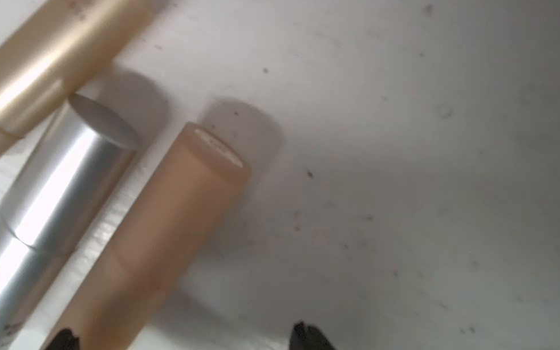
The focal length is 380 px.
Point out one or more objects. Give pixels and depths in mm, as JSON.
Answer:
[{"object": "scuffed worktop", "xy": [466, 85], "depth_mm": 112}]

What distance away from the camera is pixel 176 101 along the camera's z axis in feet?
0.332

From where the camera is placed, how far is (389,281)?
0.121 meters

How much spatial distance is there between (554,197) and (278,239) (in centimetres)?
7.1

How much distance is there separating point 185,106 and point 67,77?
0.032 meters

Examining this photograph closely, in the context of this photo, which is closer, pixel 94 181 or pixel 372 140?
pixel 94 181

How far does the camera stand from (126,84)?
98 millimetres

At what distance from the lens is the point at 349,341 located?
123mm

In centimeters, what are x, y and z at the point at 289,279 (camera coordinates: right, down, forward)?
(0.1, 2.7, 11.7)

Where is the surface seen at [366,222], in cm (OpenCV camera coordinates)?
(2.2, 1.1, 11.6)

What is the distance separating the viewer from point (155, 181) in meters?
0.091

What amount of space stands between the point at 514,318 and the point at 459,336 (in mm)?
14

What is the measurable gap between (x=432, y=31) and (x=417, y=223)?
0.048m

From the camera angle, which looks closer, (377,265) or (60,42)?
(60,42)

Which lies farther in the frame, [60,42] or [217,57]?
[217,57]

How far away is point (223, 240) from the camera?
11.2 centimetres

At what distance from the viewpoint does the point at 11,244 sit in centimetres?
8.5

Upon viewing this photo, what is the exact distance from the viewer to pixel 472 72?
0.111 metres
